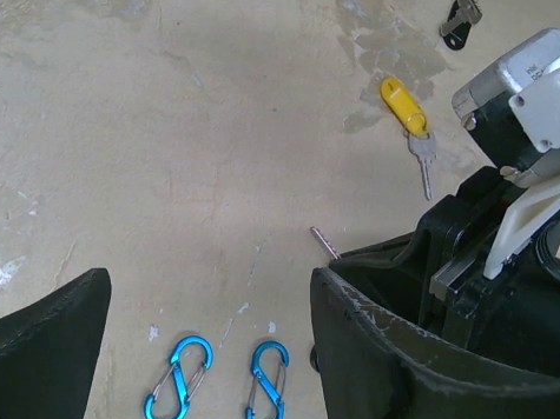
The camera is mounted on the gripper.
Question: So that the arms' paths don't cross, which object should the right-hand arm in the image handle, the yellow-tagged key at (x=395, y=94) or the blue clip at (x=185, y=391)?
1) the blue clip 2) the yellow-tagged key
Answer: 2)

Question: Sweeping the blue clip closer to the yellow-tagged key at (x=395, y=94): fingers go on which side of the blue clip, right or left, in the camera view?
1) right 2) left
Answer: 2)

